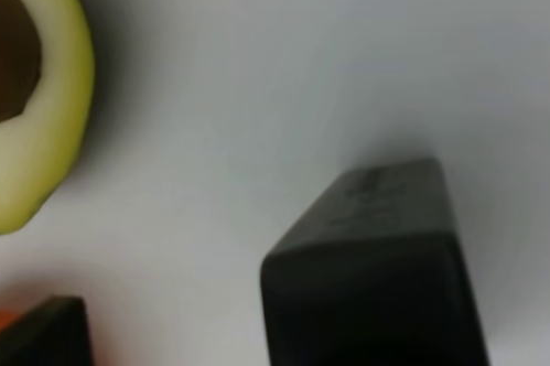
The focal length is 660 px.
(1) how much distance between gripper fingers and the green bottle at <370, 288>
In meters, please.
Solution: 0.022m
